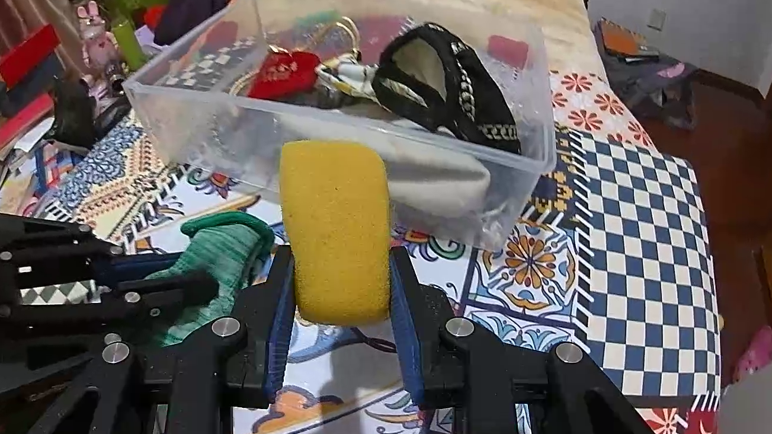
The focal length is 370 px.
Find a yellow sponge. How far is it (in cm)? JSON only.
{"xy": [333, 184], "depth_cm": 12.2}
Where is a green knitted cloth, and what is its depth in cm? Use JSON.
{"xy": [228, 246], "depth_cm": 18.2}
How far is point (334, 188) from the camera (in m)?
0.121
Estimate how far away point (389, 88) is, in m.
0.195
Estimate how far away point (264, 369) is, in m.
0.067
